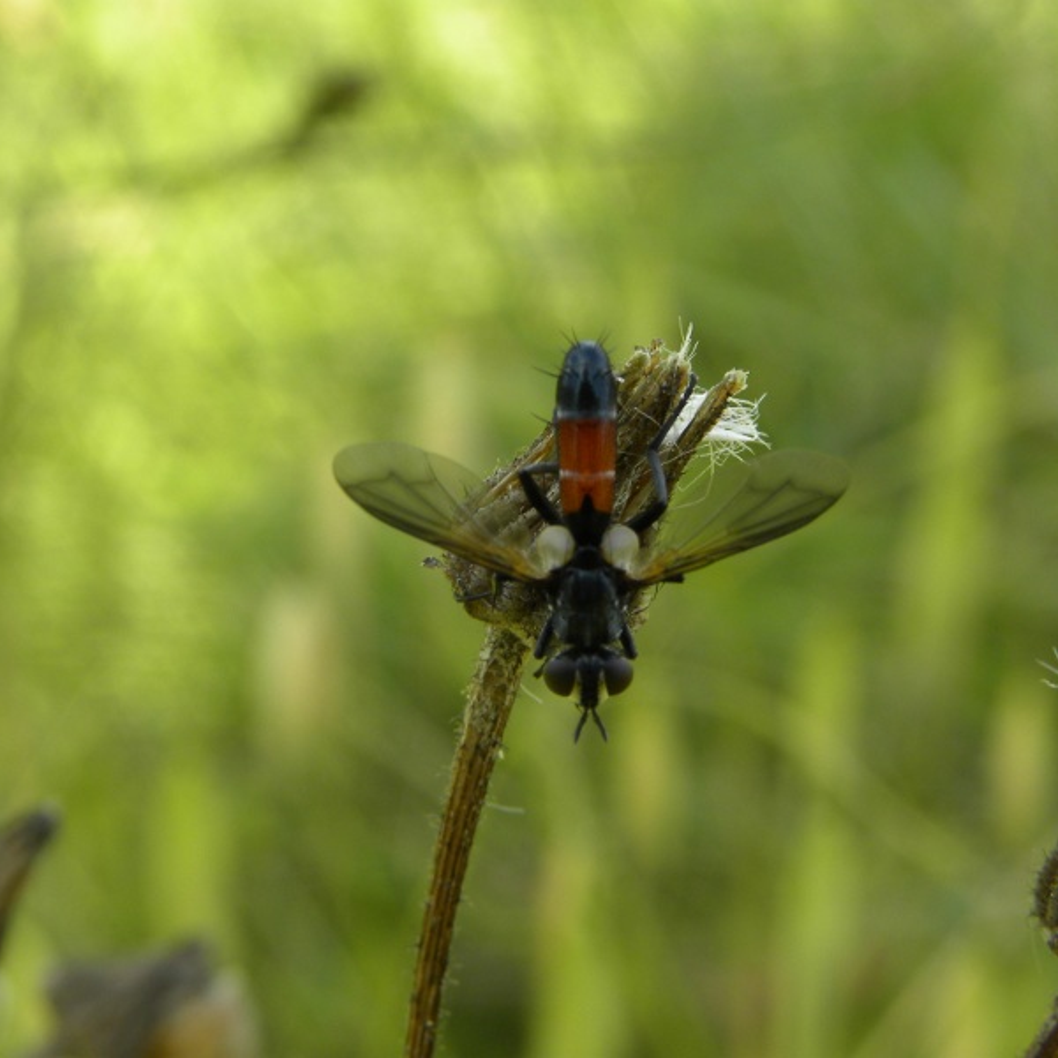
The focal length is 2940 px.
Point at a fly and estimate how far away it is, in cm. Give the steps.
Position in the image: (588, 522)
Opposite edges: (348, 494), (834, 501)
Span in the image = √((834 - 348)² + (501 - 494)²) = 486 px
Physical span ≈ 1.4 cm
Distance from the camera = focal length × physical span / span in the image = 2940 × 1.4 / 486 = 8.5 cm
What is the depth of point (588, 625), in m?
0.087
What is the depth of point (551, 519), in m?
0.082
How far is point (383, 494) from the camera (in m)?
0.086
